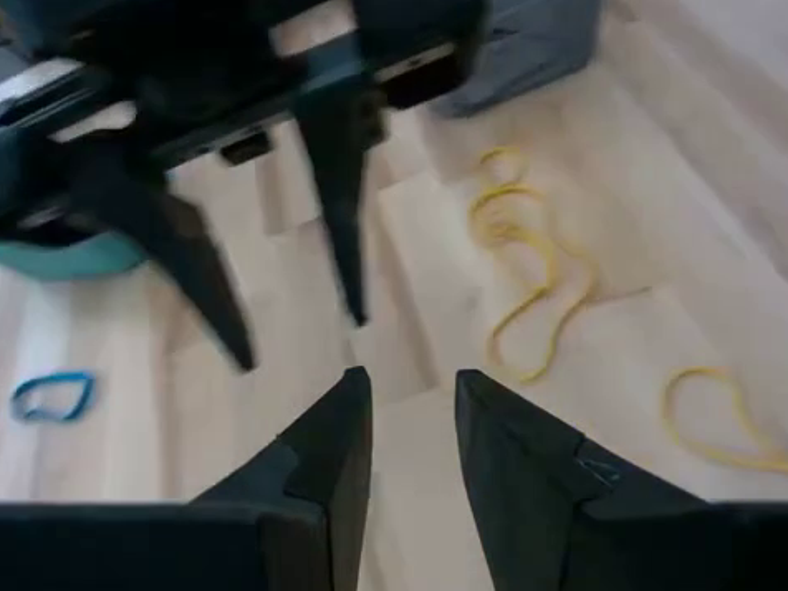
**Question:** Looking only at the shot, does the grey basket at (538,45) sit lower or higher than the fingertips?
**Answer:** higher

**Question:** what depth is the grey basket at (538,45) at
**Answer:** around 0.351 m

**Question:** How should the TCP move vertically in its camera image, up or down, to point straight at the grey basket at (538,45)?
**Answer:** up

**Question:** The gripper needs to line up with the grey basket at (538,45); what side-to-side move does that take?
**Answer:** right: 0.103 m

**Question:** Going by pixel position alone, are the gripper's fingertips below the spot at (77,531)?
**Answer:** no

